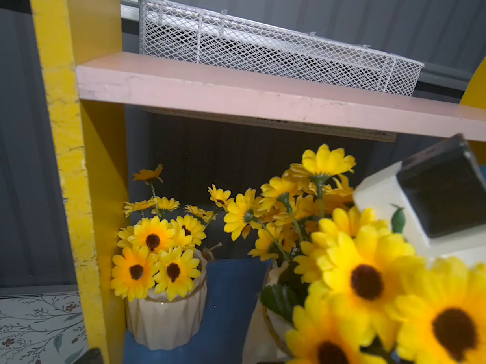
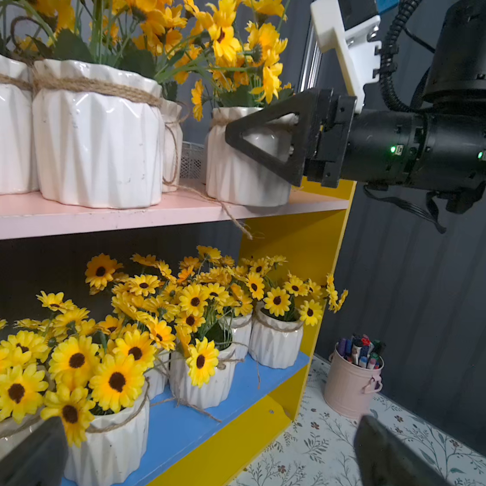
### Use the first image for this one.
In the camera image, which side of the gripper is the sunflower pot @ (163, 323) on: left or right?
left

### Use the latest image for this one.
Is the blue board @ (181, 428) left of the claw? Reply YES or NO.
YES.

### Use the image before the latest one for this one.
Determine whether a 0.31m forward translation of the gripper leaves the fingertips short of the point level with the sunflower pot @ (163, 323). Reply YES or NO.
NO.

